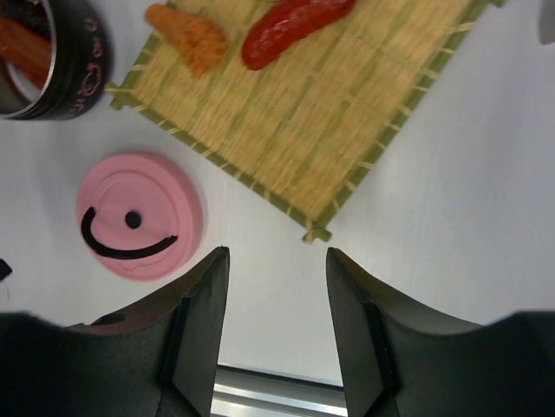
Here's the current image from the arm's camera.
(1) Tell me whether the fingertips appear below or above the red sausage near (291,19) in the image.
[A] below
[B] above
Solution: [A]
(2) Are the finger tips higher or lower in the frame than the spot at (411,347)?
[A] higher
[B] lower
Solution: [A]
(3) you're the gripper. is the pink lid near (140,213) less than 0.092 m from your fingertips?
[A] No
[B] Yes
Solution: [A]
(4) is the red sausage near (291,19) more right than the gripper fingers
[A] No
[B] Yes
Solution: [B]
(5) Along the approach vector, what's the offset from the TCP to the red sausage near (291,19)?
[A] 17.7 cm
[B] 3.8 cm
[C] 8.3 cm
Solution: [A]
